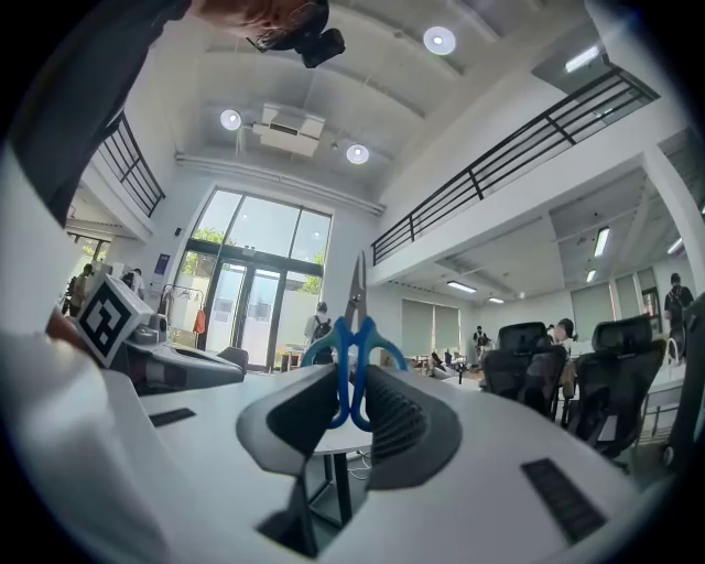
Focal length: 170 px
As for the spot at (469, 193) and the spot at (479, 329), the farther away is the spot at (479, 329).
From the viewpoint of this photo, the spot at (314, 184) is 4.14 meters away.
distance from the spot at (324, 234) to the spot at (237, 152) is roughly 3.43 meters
